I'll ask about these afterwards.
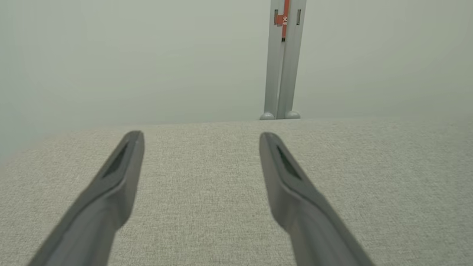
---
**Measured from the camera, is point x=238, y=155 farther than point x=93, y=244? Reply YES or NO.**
YES

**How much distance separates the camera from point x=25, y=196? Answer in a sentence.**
The scene depth at point x=25, y=196 is 30.0 centimetres.

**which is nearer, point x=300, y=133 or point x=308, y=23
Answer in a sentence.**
Between point x=300, y=133 and point x=308, y=23, the one more in the foreground is point x=300, y=133.

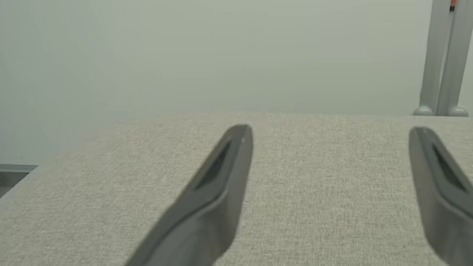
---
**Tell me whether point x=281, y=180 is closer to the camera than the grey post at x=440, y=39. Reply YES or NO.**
YES

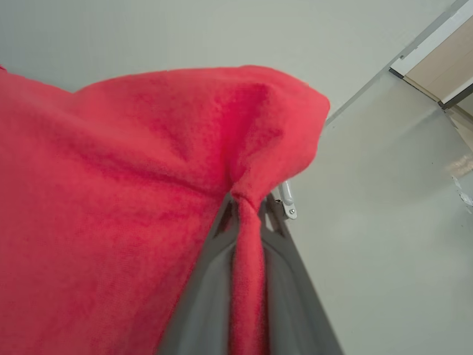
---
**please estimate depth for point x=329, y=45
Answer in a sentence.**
Point x=329, y=45 sits 56.1 centimetres from the camera.

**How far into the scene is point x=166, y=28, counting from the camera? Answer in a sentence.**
Point x=166, y=28 is at a depth of 47.7 centimetres.

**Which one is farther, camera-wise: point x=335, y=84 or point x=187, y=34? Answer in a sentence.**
Of point x=335, y=84 and point x=187, y=34, the one sitting further away is point x=335, y=84.

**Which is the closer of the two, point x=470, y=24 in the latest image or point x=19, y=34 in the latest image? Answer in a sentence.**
Between point x=470, y=24 in the latest image and point x=19, y=34 in the latest image, the lens is nearest to point x=19, y=34 in the latest image.

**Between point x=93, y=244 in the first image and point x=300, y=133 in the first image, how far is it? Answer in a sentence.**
The straight-line distance between point x=300, y=133 in the first image and point x=93, y=244 in the first image is 39.4 centimetres.

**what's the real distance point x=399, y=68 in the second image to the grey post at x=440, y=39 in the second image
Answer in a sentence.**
Point x=399, y=68 in the second image and the grey post at x=440, y=39 in the second image are 9.1 centimetres apart.

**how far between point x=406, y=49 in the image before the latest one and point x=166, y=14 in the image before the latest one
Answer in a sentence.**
The straight-line distance between point x=406, y=49 in the image before the latest one and point x=166, y=14 in the image before the latest one is 44.6 centimetres.

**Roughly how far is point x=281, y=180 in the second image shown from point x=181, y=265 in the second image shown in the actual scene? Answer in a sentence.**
The actual distance between point x=281, y=180 in the second image shown and point x=181, y=265 in the second image shown is close to 27.2 centimetres.

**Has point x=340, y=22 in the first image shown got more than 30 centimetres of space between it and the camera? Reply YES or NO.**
YES

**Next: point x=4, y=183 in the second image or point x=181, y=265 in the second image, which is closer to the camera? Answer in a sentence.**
Between point x=4, y=183 in the second image and point x=181, y=265 in the second image, the one closer to the camera is point x=181, y=265 in the second image.

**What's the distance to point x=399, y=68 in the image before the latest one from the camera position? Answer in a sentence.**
From the lens, point x=399, y=68 in the image before the latest one is about 69.1 centimetres away.

